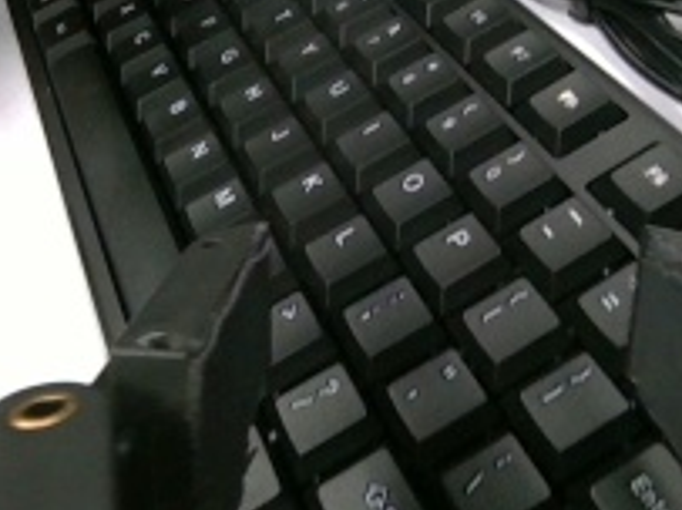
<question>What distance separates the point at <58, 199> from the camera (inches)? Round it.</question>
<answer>About 8 in.</answer>
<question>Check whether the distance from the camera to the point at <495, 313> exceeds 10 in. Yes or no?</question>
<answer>No.</answer>
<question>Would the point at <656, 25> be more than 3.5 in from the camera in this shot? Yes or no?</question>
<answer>Yes.</answer>
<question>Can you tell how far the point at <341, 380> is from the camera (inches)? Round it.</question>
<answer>About 5 in.</answer>
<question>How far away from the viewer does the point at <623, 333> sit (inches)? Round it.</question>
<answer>About 5 in.</answer>
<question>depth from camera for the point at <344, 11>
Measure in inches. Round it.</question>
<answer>About 8 in.</answer>
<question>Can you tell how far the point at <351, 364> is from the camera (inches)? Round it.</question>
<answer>About 6 in.</answer>
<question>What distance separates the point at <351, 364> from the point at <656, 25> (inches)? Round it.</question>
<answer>About 4 in.</answer>
